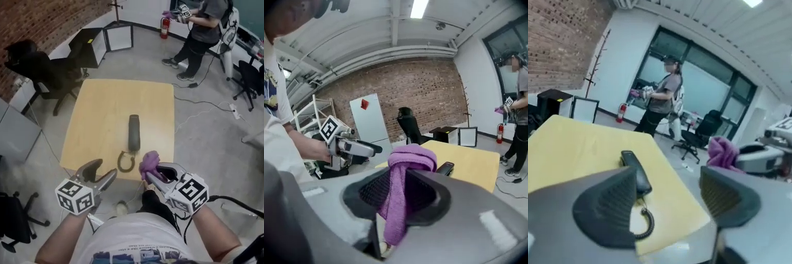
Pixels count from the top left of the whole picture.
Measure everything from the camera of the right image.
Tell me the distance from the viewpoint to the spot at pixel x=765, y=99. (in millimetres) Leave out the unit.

2515

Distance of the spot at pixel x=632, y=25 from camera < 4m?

yes

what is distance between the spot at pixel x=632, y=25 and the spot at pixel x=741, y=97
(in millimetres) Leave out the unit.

3640

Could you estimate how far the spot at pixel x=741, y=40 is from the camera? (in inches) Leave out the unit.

57.7

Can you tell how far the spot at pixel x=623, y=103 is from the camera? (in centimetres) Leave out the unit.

235.3

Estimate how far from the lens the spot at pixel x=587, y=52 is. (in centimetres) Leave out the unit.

170.3

